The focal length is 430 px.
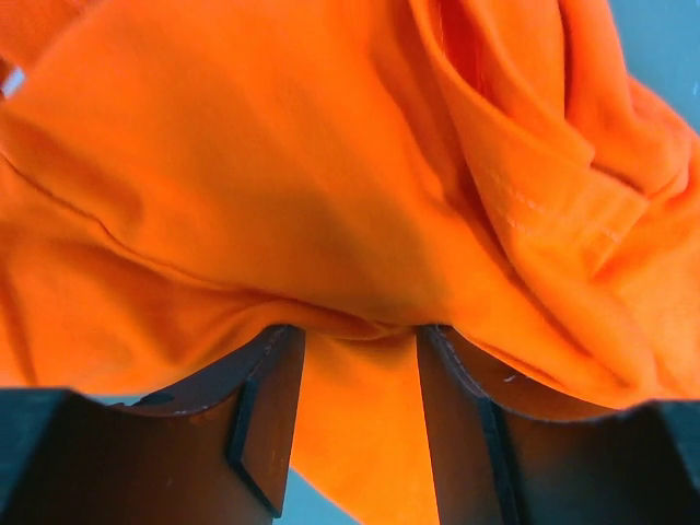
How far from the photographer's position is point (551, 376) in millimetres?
139

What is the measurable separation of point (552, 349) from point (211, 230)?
113mm

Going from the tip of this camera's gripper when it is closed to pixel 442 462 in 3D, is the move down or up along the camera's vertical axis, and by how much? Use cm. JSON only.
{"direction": "down", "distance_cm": 2.8}

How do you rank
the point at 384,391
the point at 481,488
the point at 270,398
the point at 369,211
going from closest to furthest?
the point at 481,488, the point at 270,398, the point at 369,211, the point at 384,391

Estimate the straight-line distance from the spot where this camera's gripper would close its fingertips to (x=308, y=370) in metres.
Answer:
0.025

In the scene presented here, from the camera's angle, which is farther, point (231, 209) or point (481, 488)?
point (231, 209)

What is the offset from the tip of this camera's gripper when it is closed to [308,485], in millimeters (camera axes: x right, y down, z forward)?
(-19, 67, 16)

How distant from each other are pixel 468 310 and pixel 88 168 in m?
0.115

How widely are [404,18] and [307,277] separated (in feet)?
0.252

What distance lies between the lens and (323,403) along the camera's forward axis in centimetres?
15.3

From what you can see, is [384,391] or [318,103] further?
[384,391]

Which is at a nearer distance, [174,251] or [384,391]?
[174,251]

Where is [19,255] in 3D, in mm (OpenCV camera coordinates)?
(-98, -2, 123)

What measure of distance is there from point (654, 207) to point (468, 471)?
0.106 meters

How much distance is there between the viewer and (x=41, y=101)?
11.2cm

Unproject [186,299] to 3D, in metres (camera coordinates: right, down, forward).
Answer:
(-0.052, 0.011, 0.131)

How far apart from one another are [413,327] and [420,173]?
1.93 inches

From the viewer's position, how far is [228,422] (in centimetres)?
6.9

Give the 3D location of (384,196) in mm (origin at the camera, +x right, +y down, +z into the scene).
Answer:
(8, -19, 120)

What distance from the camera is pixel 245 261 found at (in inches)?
4.97

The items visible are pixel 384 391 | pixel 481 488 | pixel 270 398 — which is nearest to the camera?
pixel 481 488

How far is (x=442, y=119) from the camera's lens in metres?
0.122

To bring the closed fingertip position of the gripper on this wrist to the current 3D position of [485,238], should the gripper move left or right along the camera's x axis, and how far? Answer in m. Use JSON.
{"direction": "right", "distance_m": 0.038}

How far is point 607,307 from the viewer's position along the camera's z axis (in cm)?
13.2

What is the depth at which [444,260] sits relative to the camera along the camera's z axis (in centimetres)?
12.4

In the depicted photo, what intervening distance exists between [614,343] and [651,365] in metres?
0.019

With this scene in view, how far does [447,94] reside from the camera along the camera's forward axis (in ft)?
0.377
